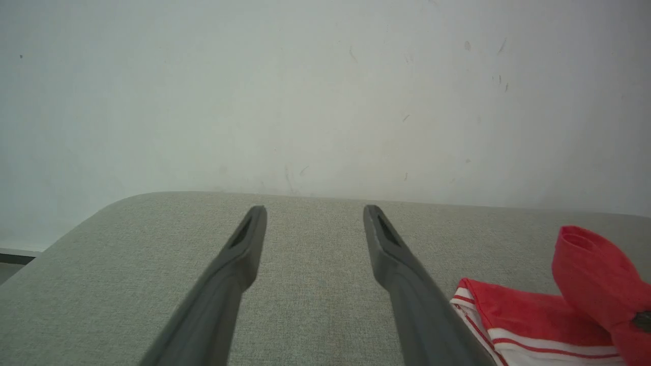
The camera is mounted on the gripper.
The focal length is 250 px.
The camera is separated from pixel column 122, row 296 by 0.231m.
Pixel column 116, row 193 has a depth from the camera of 0.589m.
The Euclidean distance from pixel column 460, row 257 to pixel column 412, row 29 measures 0.369m.
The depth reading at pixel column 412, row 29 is 0.418m.
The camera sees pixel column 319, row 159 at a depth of 0.533m.
